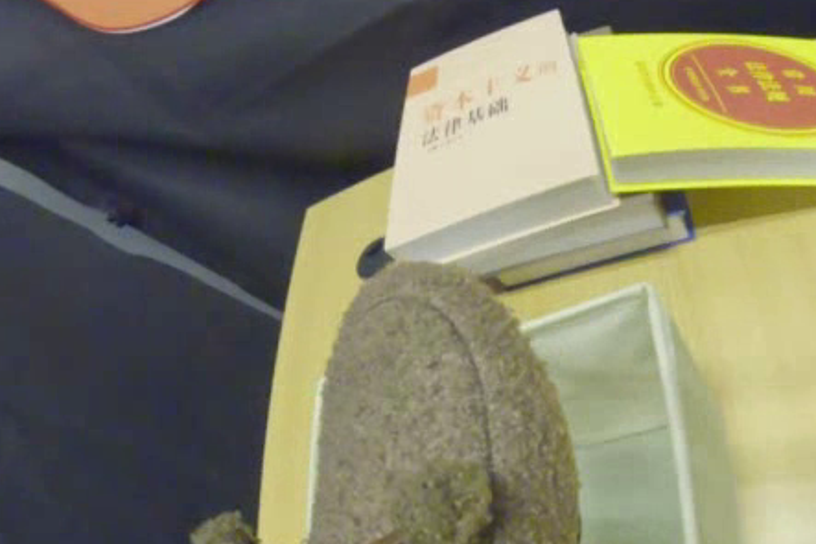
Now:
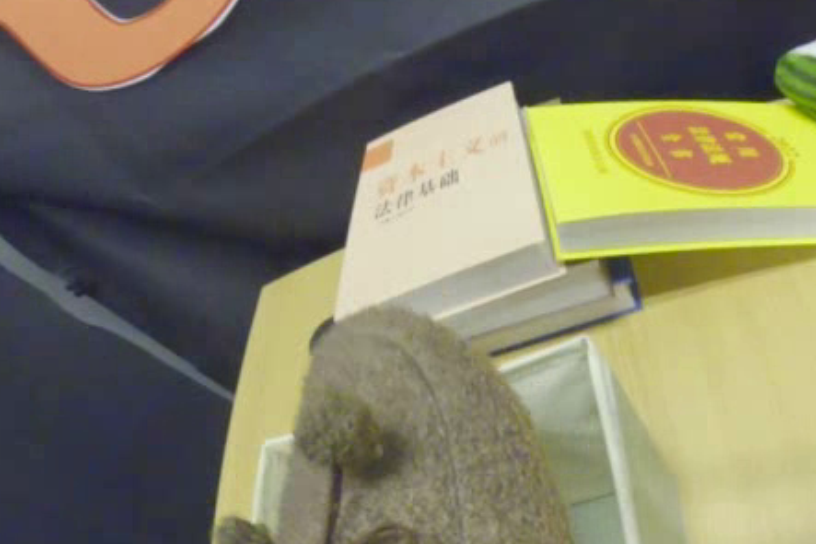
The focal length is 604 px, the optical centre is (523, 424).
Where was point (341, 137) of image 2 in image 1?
[384, 62]
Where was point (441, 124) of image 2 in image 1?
[487, 52]
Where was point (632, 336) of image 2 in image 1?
[685, 267]
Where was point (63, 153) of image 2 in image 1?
[95, 94]
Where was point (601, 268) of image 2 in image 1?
[655, 200]
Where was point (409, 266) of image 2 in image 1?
[460, 194]
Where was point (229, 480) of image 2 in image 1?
[279, 403]
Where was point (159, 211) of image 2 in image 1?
[199, 142]
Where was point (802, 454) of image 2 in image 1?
out of view
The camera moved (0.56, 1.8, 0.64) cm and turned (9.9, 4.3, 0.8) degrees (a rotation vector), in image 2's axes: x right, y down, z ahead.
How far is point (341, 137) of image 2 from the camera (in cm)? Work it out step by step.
Match in image 1: (384, 62)
Lens distortion: too large to triangulate
Depth by eye: about 60.3 cm
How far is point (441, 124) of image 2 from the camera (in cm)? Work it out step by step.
Match in image 1: (487, 52)
Lens distortion: too large to triangulate
Depth by eye: about 52.8 cm
